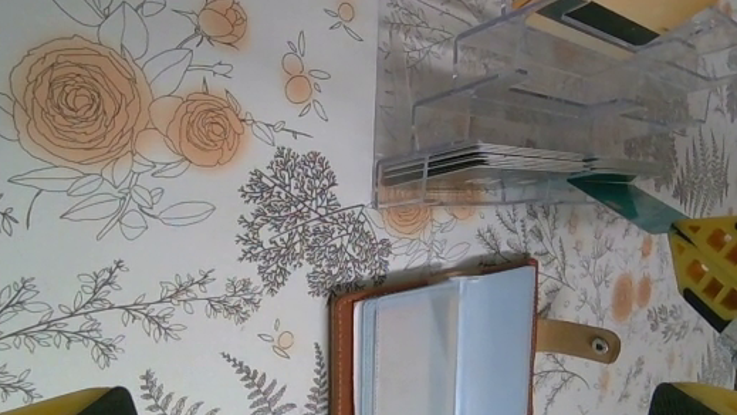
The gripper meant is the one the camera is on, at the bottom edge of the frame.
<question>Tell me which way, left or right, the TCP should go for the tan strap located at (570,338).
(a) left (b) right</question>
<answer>b</answer>
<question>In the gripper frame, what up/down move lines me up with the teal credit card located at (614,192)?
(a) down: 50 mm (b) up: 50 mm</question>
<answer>a</answer>
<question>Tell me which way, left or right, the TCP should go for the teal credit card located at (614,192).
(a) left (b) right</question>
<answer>b</answer>
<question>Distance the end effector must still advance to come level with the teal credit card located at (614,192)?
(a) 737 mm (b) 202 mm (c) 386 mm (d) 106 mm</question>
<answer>b</answer>
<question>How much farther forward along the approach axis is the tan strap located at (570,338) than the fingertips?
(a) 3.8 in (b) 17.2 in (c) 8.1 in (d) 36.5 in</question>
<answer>c</answer>
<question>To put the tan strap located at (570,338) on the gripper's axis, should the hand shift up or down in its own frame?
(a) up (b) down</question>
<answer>b</answer>
